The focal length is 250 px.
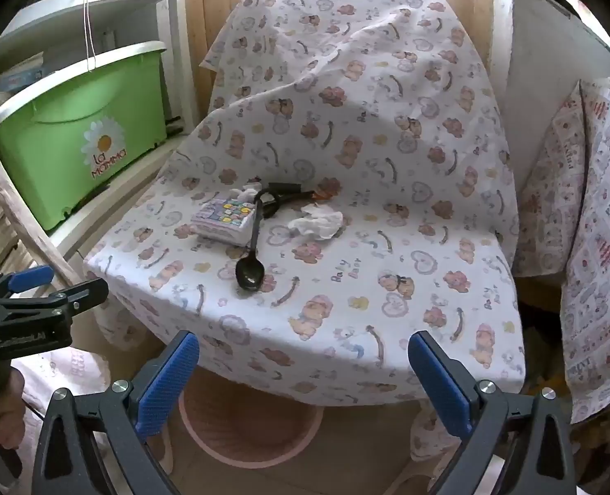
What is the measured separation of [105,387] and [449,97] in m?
0.678

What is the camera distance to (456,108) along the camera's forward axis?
0.266 m

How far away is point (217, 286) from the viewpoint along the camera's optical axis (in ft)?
0.786

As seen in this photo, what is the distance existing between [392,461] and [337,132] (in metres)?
0.645

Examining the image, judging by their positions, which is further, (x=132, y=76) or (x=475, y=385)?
(x=132, y=76)

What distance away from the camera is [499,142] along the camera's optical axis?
0.855ft

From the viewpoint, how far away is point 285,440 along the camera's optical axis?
0.429 meters

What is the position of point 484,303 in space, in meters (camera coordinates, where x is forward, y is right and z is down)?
(0.212, 0.189, 0.057)

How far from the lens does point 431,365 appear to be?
8.0 cm

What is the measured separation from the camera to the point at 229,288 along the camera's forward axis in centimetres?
23.8

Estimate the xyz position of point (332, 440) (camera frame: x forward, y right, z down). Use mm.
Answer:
(438, 63, 427)

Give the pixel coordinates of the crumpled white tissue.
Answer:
(316,226)

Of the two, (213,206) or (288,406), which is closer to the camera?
(213,206)

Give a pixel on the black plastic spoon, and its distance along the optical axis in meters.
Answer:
(249, 271), 0.240 meters

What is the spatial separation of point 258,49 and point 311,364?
53.1 cm

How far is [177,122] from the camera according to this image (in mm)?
545

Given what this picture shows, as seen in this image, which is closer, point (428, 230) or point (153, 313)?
point (153, 313)

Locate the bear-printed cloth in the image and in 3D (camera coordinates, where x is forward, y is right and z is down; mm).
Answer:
[427, 271], at (249, 132, 24)

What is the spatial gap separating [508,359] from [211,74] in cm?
77.4

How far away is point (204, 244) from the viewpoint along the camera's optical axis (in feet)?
0.942
